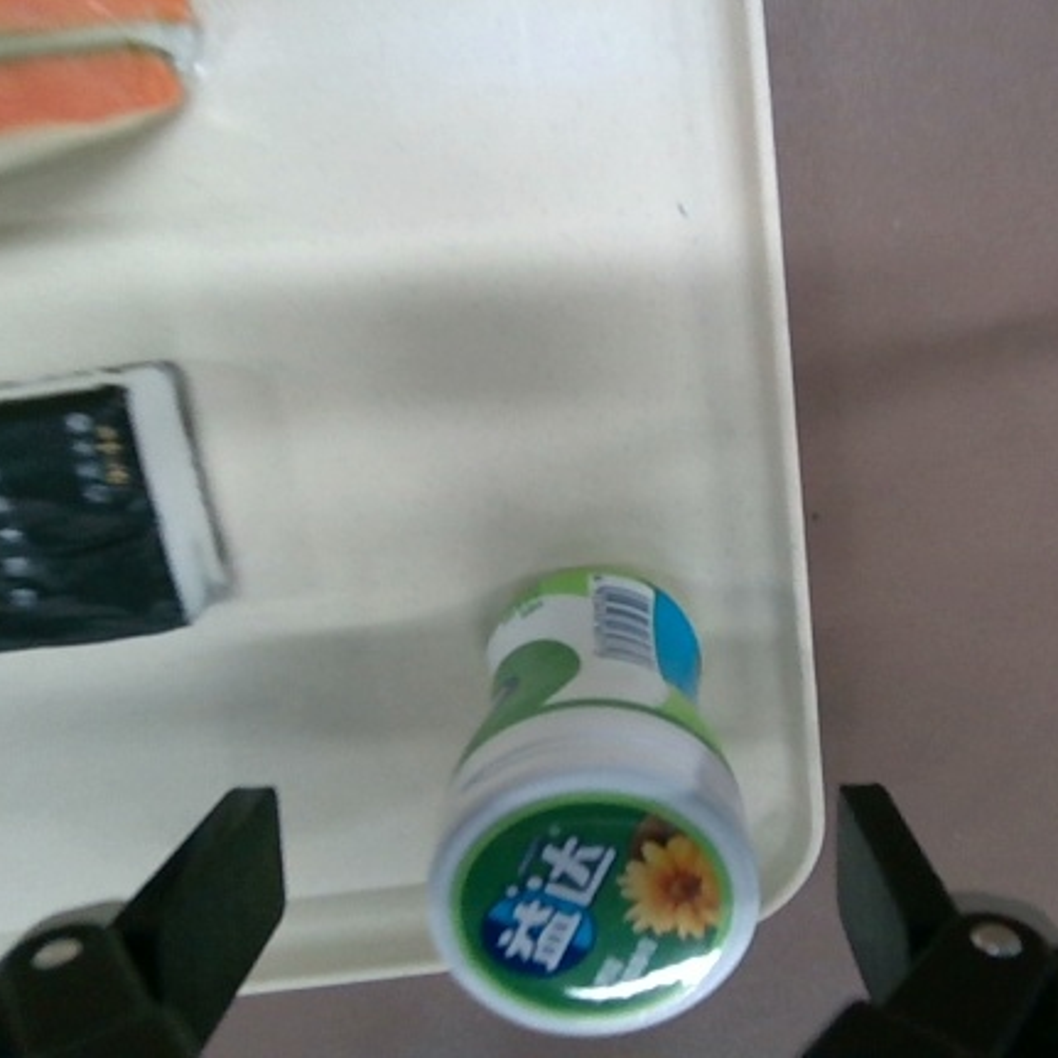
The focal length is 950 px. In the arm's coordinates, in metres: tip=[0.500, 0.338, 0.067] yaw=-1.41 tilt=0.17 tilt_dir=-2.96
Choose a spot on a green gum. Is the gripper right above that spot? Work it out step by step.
Green gum: pixel (595, 823)
Spot straight below the gripper: (567, 795)
Gap right in the image: about 0.004 m
Gap up in the image: about 0.001 m
Image right, in the arm's axes = (cos(yaw), sin(yaw)) = (cos(-1.41), sin(-1.41)) = (0.160, -0.987)
Image up, in the arm's axes = (-sin(yaw), cos(yaw)) = (0.987, 0.160)
Move = gap right * image right + gap up * image up = 0.004 * (0.160, -0.987) + 0.001 * (0.987, 0.160) = (0.002, -0.004) m
Target = tip + move = (0.500, 0.338) + (0.002, -0.004) = (0.502, 0.334) m
Distance to move = sqrt(0.002^2 + (-0.004)^2) = 0.004 m
Lined up (within 0.02 m)? 0.004 < 0.02, so yes
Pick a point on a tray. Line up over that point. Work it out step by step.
Tray: pixel (447, 249)
Spot straight below the gripper: (567, 795)
Gap right in the image: about -0.027 m
Gap up in the image: about 0.083 m
Image right, in the arm's axes = (cos(yaw), sin(yaw)) = (cos(-1.41), sin(-1.41)) = (0.160, -0.987)
Image up, in the arm's axes = (-sin(yaw), cos(yaw)) = (0.987, 0.160)
Move = gap right * image right + gap up * image up = -0.027 * (0.160, -0.987) + 0.083 * (0.987, 0.160) = (0.078, 0.040) m
Target = tip + move = (0.500, 0.338) + (0.078, 0.040) = (0.578, 0.378) m
Distance to move = sqrt(0.078^2 + 0.040^2) = 0.088 m
Lined up already (within 0.02 m)? 0.088 >= 0.02, so no
